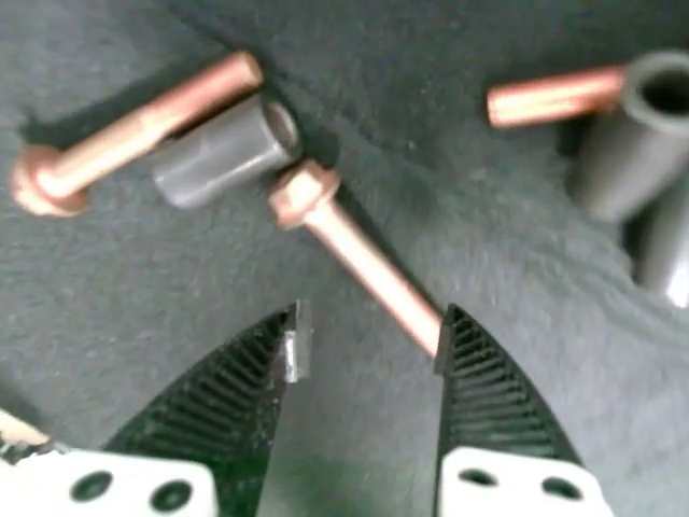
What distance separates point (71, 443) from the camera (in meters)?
0.223

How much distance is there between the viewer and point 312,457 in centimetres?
19.7

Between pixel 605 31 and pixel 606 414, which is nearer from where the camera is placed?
pixel 605 31

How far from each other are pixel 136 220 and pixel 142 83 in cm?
4.2

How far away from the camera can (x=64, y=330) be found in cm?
18.2

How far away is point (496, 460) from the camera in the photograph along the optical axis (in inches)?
3.04

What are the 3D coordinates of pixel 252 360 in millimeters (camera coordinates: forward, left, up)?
(105, 20, -22)

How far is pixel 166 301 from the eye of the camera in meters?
0.166

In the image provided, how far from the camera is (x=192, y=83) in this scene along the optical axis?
11.9 centimetres

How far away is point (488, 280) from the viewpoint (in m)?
0.137

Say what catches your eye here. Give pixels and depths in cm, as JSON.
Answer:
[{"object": "copper bolt", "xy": [355, 253], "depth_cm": 13.1}, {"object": "grey sleeve", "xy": [224, 154], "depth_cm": 11.9}]

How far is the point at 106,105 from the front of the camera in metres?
0.131

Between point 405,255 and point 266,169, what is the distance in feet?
0.150

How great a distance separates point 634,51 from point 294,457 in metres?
0.177

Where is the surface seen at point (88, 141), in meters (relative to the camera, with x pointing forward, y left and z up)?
(0.128, 0.067, 0.031)

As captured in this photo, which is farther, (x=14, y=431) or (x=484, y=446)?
(x=14, y=431)

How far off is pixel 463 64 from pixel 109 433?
0.677ft

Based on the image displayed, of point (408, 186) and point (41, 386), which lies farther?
point (41, 386)
